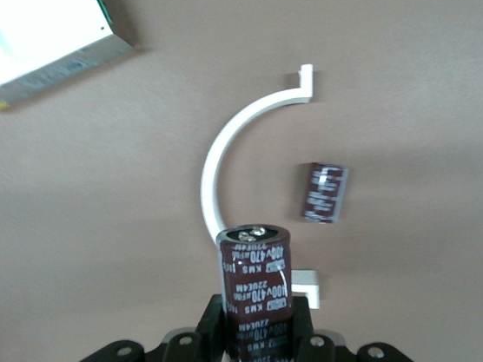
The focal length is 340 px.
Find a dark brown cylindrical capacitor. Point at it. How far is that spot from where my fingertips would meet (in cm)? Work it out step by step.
Where the fingertips would meet: pixel (258, 326), depth ≈ 16.4 cm
Dark brown cylindrical capacitor: pixel (254, 251), depth ≈ 12.7 cm
Ahead = object depth − fingertip depth = 12.7 − 16.4 = -3.7 cm
Right of the fingertips ≈ 0.1 cm
Down from the fingertips ≈ -4.3 cm
Straight-line distance = √(ahead² + right² + down²) = √((-3.7)² + 0.1² + (-4.3)²) = 5.7 cm
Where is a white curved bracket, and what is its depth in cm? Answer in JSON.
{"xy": [295, 95], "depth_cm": 25.6}
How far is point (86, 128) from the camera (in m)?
0.279
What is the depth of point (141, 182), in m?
0.288
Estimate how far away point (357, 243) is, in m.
0.305
